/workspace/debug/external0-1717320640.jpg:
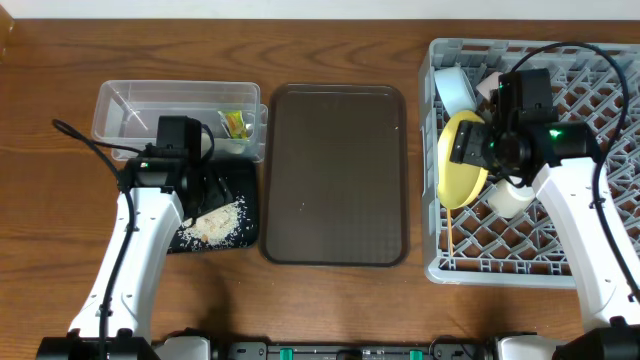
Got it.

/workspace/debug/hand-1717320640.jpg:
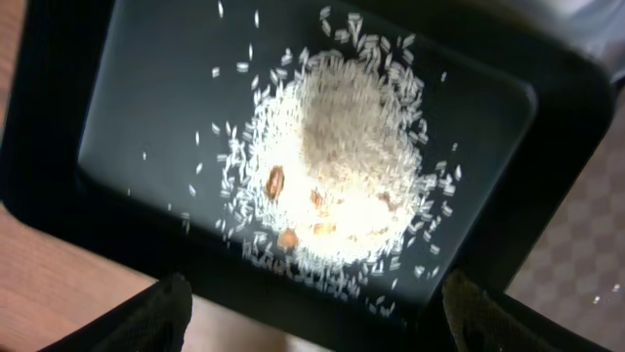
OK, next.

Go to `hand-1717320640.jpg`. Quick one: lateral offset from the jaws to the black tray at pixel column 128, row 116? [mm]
116 to the left
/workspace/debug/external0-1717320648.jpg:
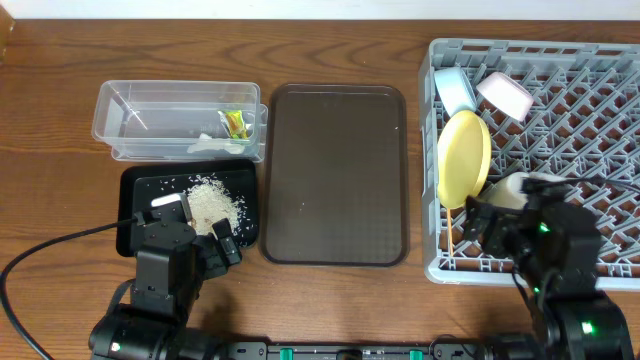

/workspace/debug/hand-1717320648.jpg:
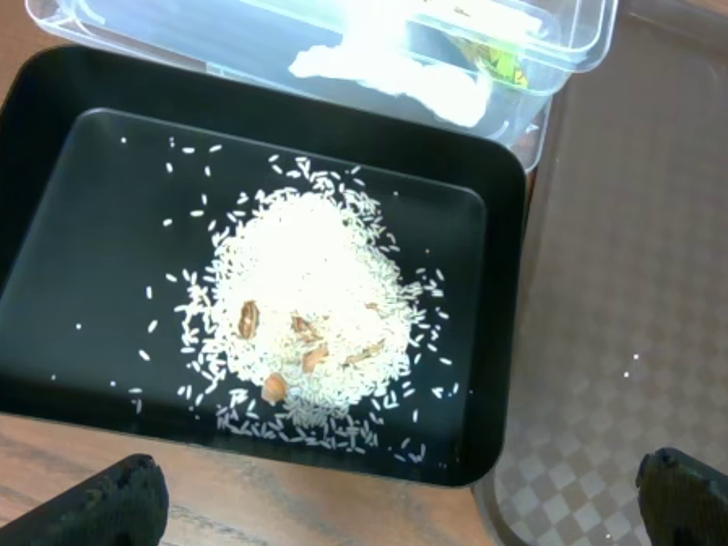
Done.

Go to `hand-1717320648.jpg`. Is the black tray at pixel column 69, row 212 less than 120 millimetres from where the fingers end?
No
